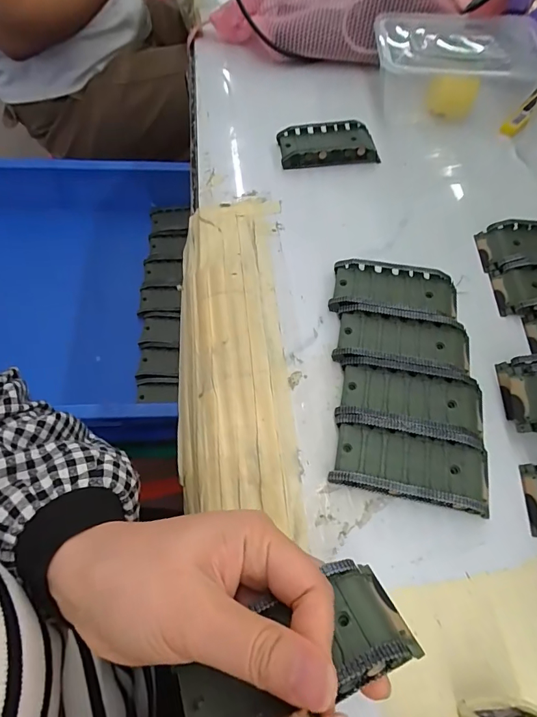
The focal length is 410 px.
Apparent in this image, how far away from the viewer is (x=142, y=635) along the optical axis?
15.4cm

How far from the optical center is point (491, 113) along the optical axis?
43.4 centimetres

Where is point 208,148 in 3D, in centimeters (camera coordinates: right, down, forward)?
(-6.1, -21.2, 41.6)

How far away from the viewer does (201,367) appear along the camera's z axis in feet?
0.968

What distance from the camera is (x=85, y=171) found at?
53.8cm

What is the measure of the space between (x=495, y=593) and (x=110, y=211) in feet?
1.954

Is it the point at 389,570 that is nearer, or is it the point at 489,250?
the point at 389,570

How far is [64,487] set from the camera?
0.679 ft

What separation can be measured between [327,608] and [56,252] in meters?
0.635

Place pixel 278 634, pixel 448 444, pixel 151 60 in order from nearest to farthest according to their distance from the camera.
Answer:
1. pixel 278 634
2. pixel 448 444
3. pixel 151 60

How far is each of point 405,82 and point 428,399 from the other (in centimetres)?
33.1

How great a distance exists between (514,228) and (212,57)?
15.85 inches

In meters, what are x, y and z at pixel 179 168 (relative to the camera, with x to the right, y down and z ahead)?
(-0.121, -0.256, 0.556)

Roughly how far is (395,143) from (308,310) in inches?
9.19

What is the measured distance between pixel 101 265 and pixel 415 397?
54.5 centimetres

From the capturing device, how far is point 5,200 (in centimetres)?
56.9

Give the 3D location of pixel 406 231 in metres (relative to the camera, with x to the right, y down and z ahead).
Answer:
(0.122, -0.112, 0.364)

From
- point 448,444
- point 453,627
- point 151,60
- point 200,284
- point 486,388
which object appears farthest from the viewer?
point 151,60

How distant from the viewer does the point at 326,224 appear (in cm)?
37.2

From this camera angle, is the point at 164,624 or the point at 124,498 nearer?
the point at 164,624

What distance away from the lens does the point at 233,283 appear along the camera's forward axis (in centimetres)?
32.8

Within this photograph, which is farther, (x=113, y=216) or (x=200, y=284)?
(x=113, y=216)

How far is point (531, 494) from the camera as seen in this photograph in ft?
0.838
